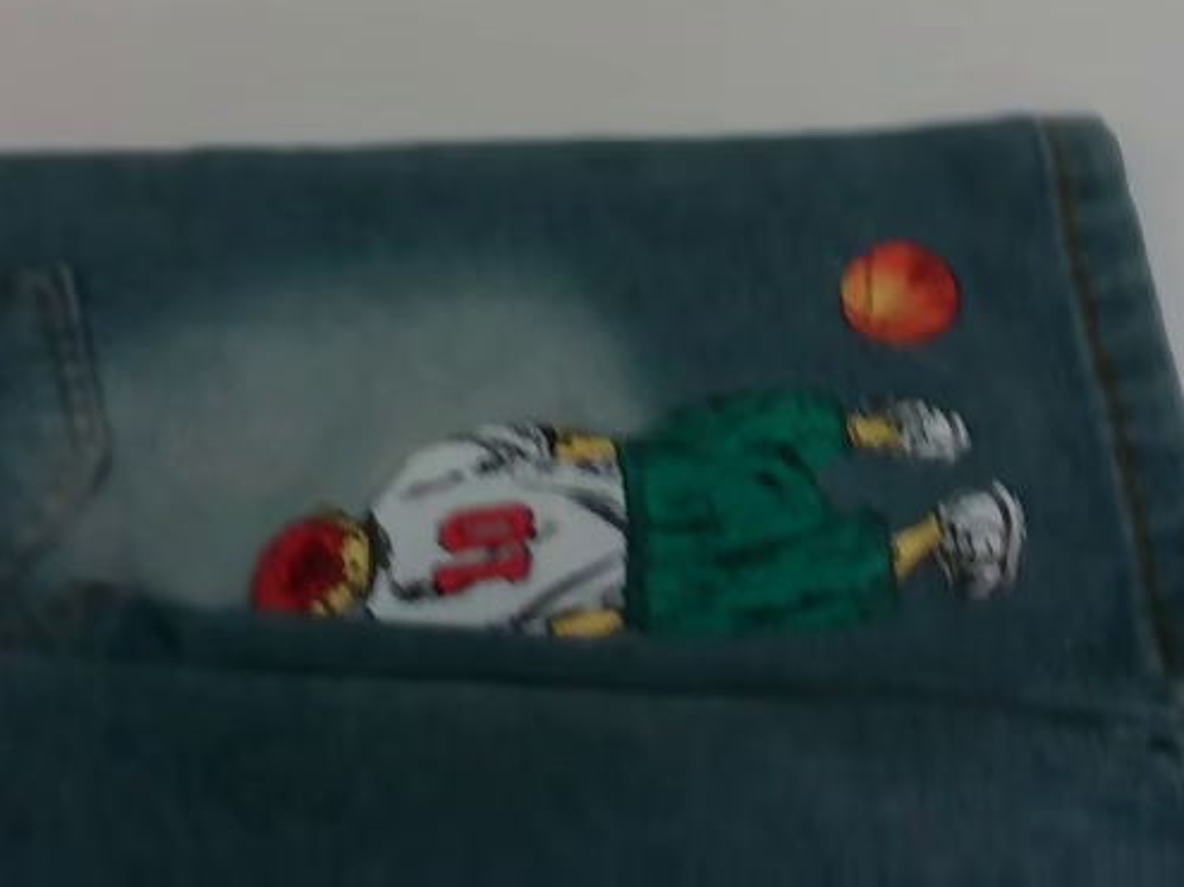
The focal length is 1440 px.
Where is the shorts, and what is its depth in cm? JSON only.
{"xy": [859, 469], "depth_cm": 31.5}
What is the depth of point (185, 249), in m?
0.368
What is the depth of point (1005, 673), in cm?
28.5
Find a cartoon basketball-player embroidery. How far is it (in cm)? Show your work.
Location: (694, 527)
Edges: (277, 536), (1013, 499)
Size in the image = sqrt((1013 - 277)^2 + (536 - 499)^2) = 737 px
Physical size ≈ 16.1 cm
Distance from the camera = focal length * physical size / size in the image = 1440 * 16.1 / 737 = 31.5 cm
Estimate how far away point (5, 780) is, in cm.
27.6
